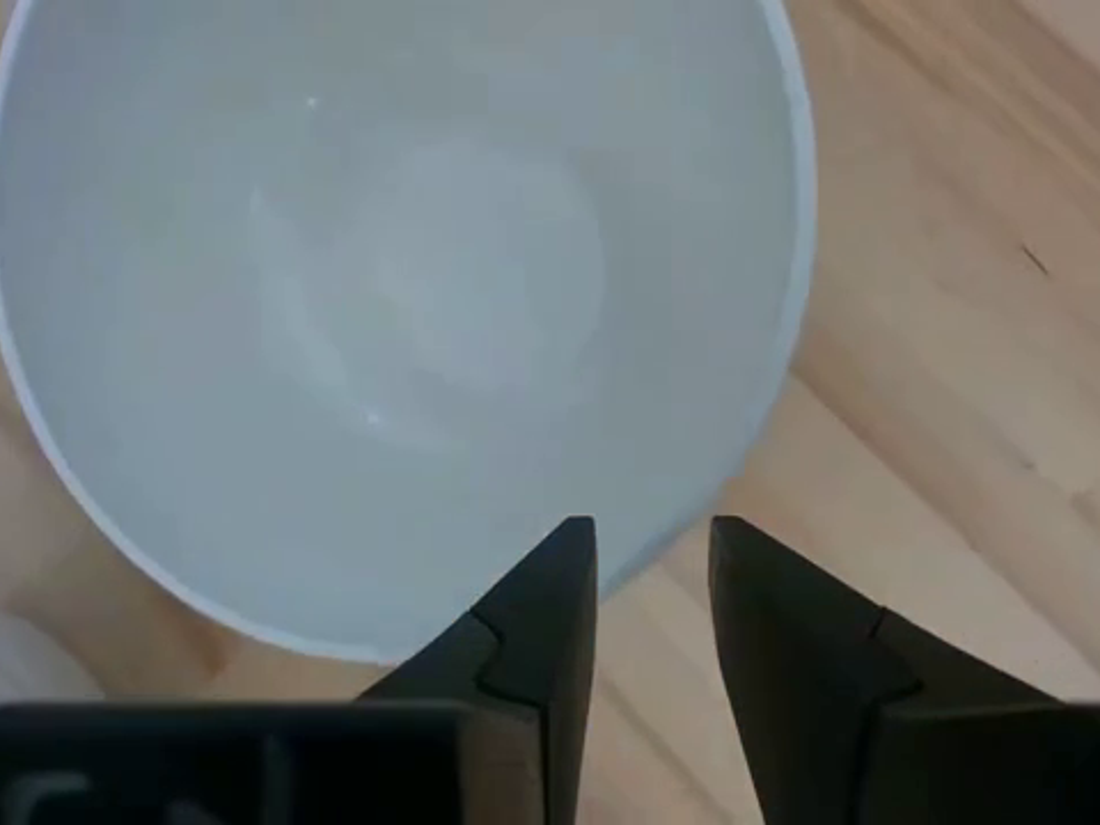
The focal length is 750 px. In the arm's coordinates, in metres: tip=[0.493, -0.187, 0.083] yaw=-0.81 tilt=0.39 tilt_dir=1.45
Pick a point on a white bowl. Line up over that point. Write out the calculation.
White bowl: at (397, 232)
Going straight down, the gripper lands at: (680, 524)
Gap right in the image: about -0.082 m
Gap up in the image: about 0.060 m
Image right, in the arm's axes = (cos(yaw), sin(yaw)) = (cos(-0.81), sin(-0.81)) = (0.689, -0.724)
Image up, in the arm's axes = (-sin(yaw), cos(yaw)) = (0.724, 0.689)
Move = gap right * image right + gap up * image up = -0.082 * (0.689, -0.724) + 0.060 * (0.724, 0.689) = (-0.013, 0.101) m
Target = tip + move = (0.493, -0.187) + (-0.013, 0.101) = (0.480, -0.086) m
Distance to move = sqrt((-0.013)^2 + 0.101^2) = 0.102 m
Lined up before the move (within 0.02 m)? 0.102 >= 0.02, so no
